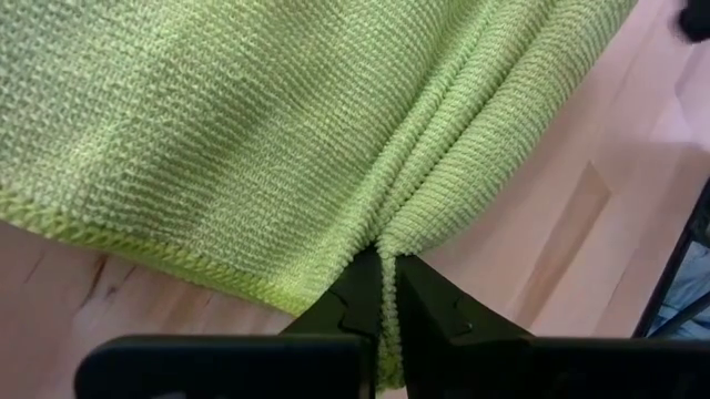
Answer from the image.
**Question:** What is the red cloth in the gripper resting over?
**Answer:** The cloth in the gripper is lime green, not red, and it is over a light wooden surface.

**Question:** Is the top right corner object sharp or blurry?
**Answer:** Dark and blurry

**Question:** Kindly provide the distance between the lime green towel at <277, 122> and the spot at pixel <145, 18>.
**Answer:** 0.035 m.

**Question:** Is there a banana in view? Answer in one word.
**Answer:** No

**Question:** Give me the depth of the lime green towel at <277, 122>.
**Answer:** 0.093 m.

